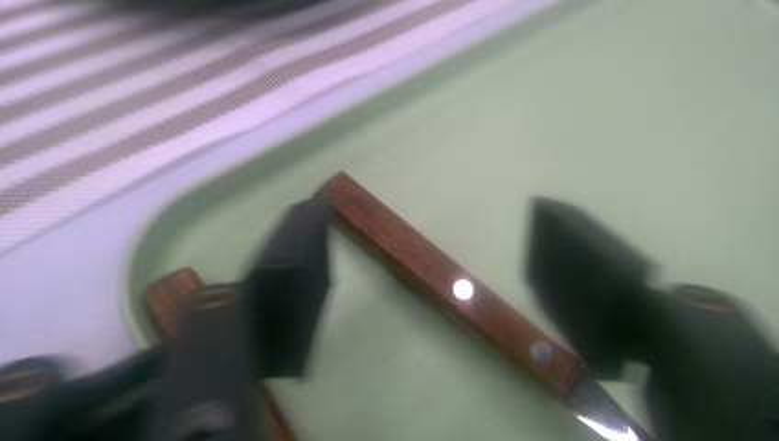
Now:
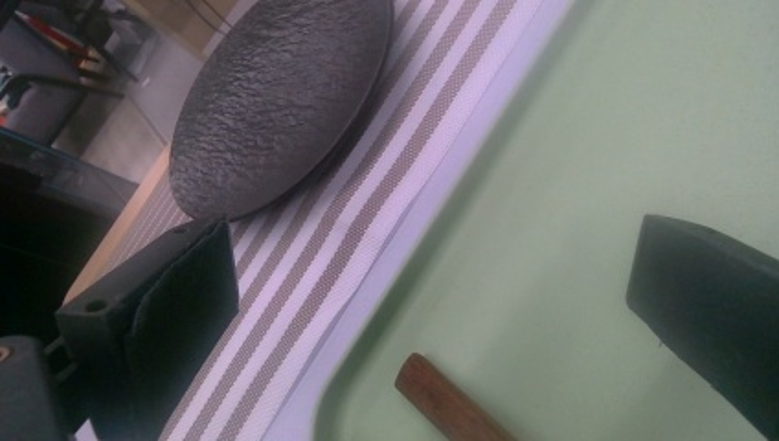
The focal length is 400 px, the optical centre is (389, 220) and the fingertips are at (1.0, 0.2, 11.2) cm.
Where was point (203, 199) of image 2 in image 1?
out of view
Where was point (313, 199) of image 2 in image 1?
[233, 28]
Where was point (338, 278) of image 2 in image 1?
[234, 110]
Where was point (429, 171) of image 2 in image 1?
[379, 64]
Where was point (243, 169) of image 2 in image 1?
out of view
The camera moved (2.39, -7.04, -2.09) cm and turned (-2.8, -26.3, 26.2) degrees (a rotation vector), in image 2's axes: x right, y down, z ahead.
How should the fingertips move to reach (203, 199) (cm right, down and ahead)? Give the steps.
Same point in image 1: out of view, so can't triangulate
Depth ≈ 27.0 cm
Right of the camera = (x − centre x) × depth ÷ focal length = (203 − 389) × 27.0 ÷ 400 = -12.6 cm
Down from the camera = (y − centre y) × depth ÷ focal length = (199 − 220) × 27.0 ÷ 400 = -1.4 cm
Offset = (right, down, depth) − fingertips = (-12.6, -1.4, 27.0) − (1.0, 0.2, 11.2) = (-13.6, -1.6, 15.8) cm
Between the fingers? no
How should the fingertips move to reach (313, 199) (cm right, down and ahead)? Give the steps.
Same point in image 1: (233, 28)
Lens distortion: small
Without the rotation = (233, 28) rotated by (2.8, 26.3, -26.2) degrees = (351, 68)
Shift in y = 68 − 199 = -131 px
Pixels from centre = 68 − 220 = -152 px
Depth = (focal length × move down − pixels from centre × move ahead) ÷ shift = (400 × (-7.04) − (-152) × (-2.09)) ÷ (-131) = (-2816 − 317.68) ÷ (-131) = -3133.68 ÷ (-131) = 23.9 cm
Right of the camera = (x − centre x) × depth ÷ focal length = (313 − 389) × 23.9 ÷ 400 = -4.5 cm
Down from the camera = (y − centre y) × depth ÷ focal length = (199 − 220) × 23.9 ÷ 400 = -1.3 cm
Offset = (right, down, depth) − fingertips = (-4.5, -1.3, 23.9) − (1.0, 0.2, 11.2) = (-5.5, -1.5, 12.7) cm
Between the fingers? no
